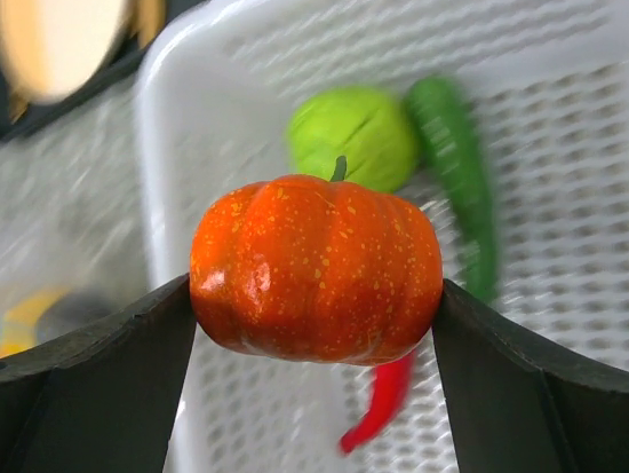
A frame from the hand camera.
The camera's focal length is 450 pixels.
[request] If you stretched a string from the point at (157,269) straight to the point at (558,50), how long would it be? Answer in a sentence.
[reply] The point at (157,269) and the point at (558,50) are 22.9 cm apart.
[request] Quick one: depth of the point at (376,55)? Answer in a sentence.
[reply] Seen from the camera, the point at (376,55) lies at a depth of 22.9 cm.
[request] The point at (248,210) is how far from the point at (401,472)? Answer in a sentence.
[reply] The estimated distance from the point at (248,210) to the point at (401,472) is 22.9 cm.
[request] Who's closer to the camera, the point at (401,472) or the point at (558,50)? Answer in a sentence.
[reply] Of the two, the point at (401,472) and the point at (558,50), the one nearest the camera is the point at (558,50).
[request] i need the depth for the point at (495,301)
Answer in a sentence.
[reply] Looking through the camera, the point at (495,301) is about 24.0 cm away.
[request] how far away is the point at (248,210) from the camera in this shot
Answer in a sentence.
[reply] The distance from the camera to the point at (248,210) is 12.0 cm.
[request] Please tell me the depth of the point at (157,269) as seen from the camera. Answer in a sentence.
[reply] Relative to the camera, the point at (157,269) sits at a depth of 23.2 cm.
